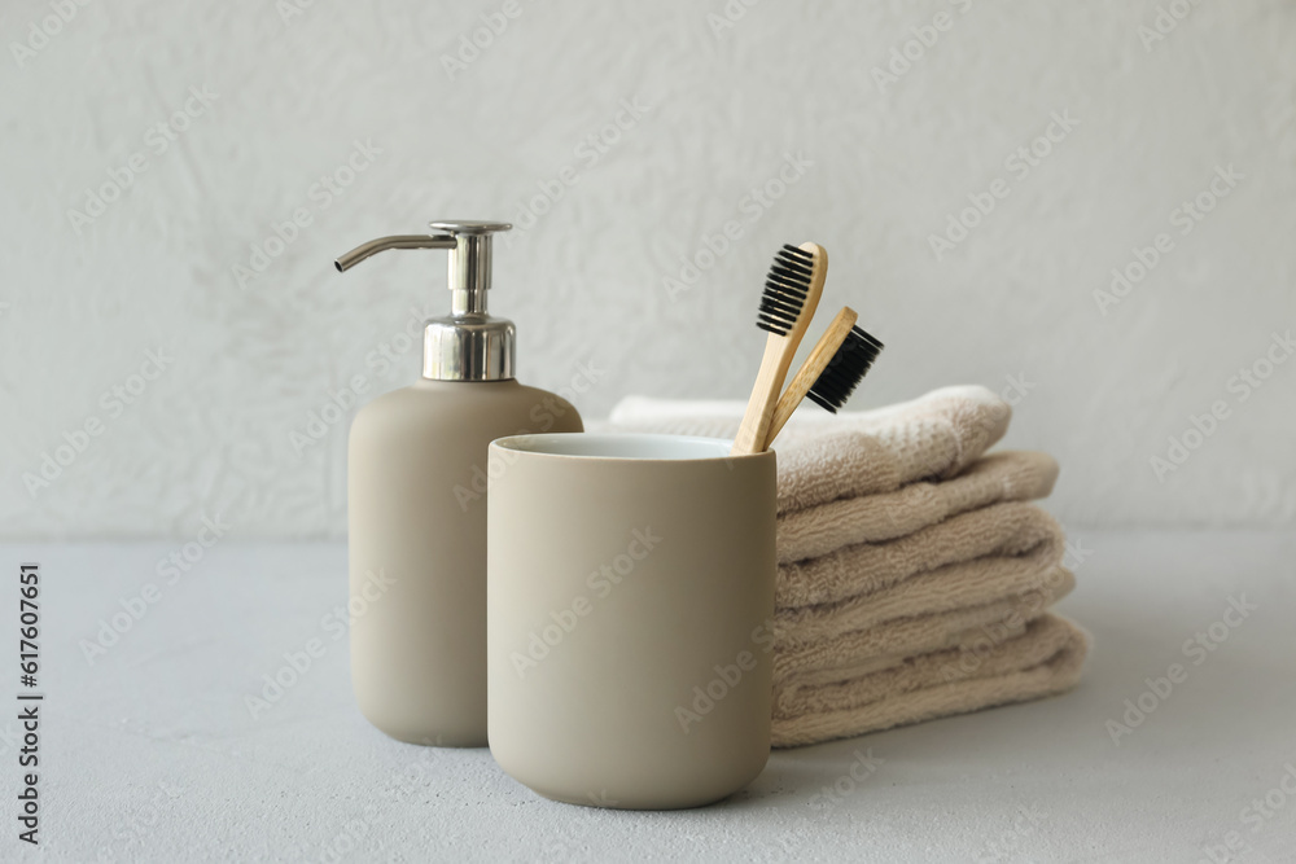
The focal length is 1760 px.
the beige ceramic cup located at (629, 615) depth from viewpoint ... 49.6 centimeters
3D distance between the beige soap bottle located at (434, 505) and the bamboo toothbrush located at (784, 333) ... 12.8 centimeters
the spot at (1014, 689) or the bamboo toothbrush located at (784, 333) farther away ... the spot at (1014, 689)
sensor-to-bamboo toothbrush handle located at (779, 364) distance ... 50.1 centimeters
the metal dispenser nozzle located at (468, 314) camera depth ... 56.4 centimeters
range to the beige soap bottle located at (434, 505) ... 55.1 centimeters
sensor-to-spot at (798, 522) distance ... 57.8 centimeters
